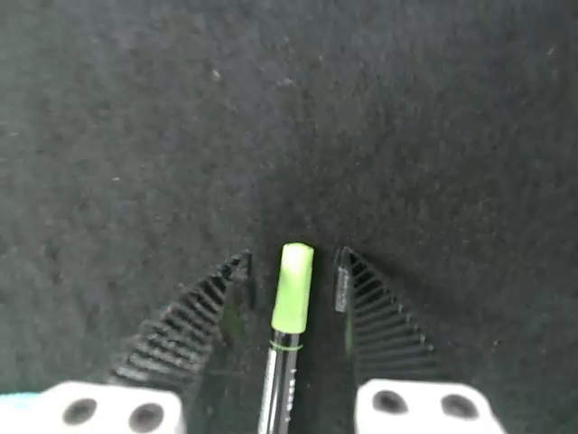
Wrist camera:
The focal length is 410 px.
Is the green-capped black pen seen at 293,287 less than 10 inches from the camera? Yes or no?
Yes
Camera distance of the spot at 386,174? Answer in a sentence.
It's about 4.8 inches away.
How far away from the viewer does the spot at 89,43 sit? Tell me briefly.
5.0 inches from the camera.
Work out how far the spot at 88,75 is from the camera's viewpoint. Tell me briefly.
About 5.1 inches.
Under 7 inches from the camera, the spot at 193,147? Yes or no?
Yes
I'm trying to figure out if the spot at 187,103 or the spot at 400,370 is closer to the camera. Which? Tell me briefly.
The spot at 400,370, I think.
